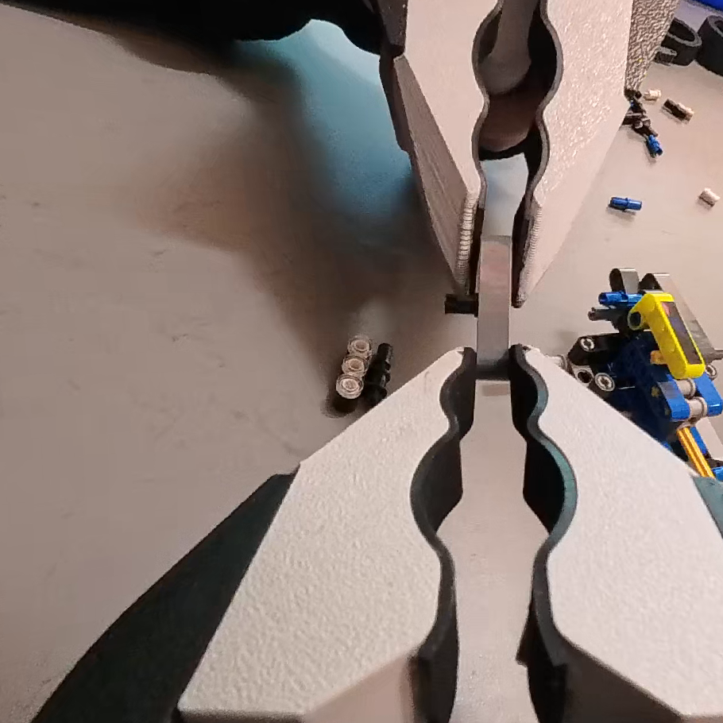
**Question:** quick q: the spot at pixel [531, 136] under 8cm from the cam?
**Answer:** No.

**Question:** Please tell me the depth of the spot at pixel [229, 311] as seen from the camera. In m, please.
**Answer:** 0.219m.

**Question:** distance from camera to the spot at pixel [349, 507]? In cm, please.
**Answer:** 8.9cm.

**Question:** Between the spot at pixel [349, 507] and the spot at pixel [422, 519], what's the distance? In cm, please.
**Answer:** 1.0cm.

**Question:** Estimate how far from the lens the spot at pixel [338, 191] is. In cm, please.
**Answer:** 26.7cm.

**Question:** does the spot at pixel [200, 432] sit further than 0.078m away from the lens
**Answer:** Yes.

